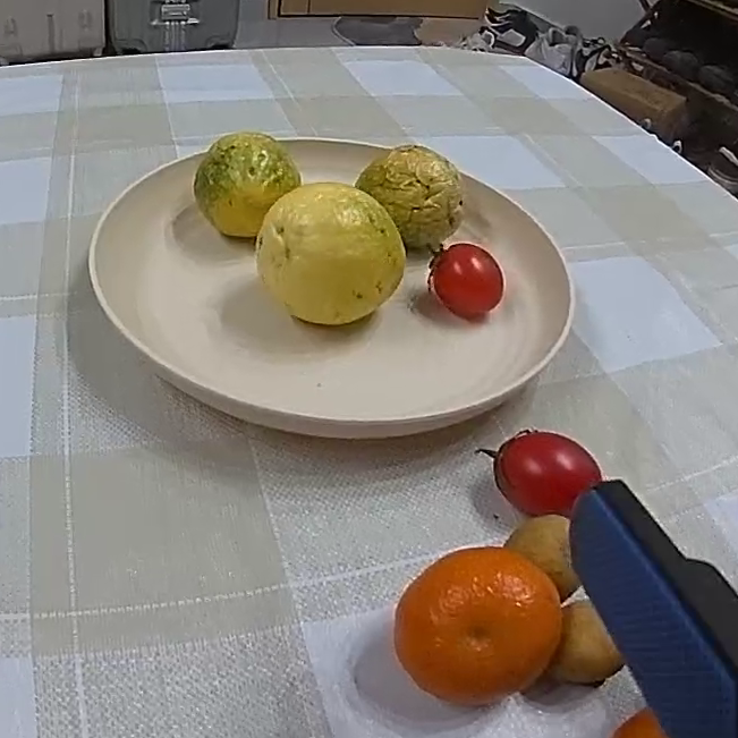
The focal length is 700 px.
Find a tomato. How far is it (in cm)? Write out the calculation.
Pixel: (464, 276)
Edges: (442, 251), (492, 310)
Span in pixels = √((492 - 442)² + (310 - 251)²) = 77 px
Physical span ≈ 3.7 cm
Distance from the camera = focal length · physical span / span in pixels = 700 · 3.7 / 77 = 33.6 cm
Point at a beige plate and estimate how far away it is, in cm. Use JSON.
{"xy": [186, 296], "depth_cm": 33.7}
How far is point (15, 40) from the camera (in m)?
1.960
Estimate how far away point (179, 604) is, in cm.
20.8
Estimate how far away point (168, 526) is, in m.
0.233
